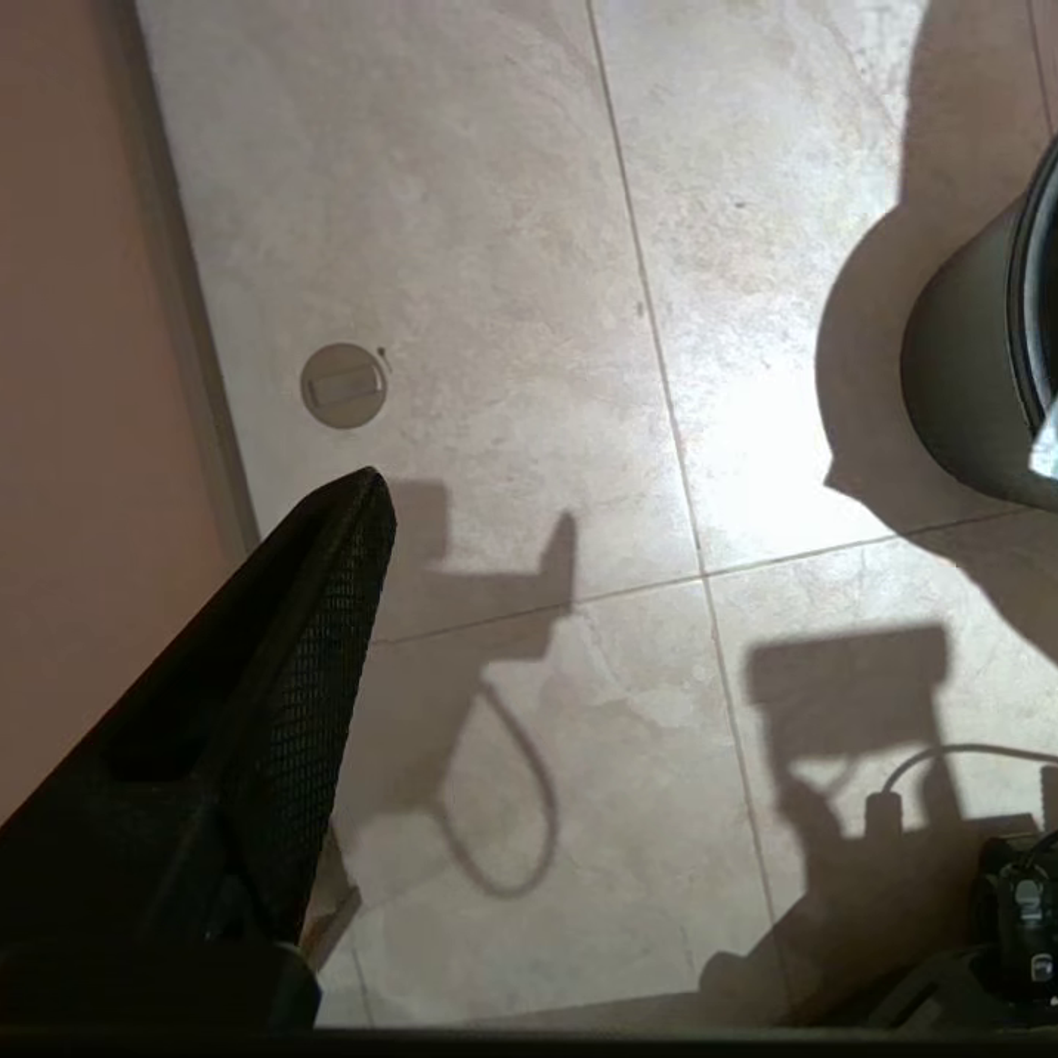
**Find the true width of the round floor drain.**
Approx. 5.8 cm.

